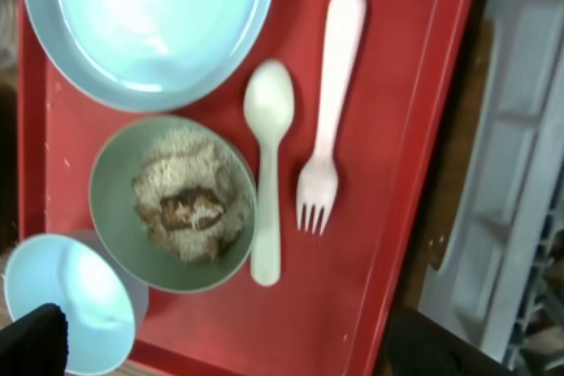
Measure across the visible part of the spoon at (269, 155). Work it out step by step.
Real size ≈ 16.0 cm
Edges: (269, 60), (269, 285)
Apparent size = 285 - 60 = 225 px
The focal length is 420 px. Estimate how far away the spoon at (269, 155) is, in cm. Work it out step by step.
Distance from the camera = focal length * real size / apparent size = 420 * 16.0 / 225 = 29.9 cm
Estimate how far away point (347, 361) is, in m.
0.312
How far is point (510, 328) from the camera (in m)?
0.178
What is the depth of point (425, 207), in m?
0.272
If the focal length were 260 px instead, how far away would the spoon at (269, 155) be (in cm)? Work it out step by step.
Distance from the camera = focal length * real size / apparent size = 260 * 16.0 / 225 = 18.5 cm
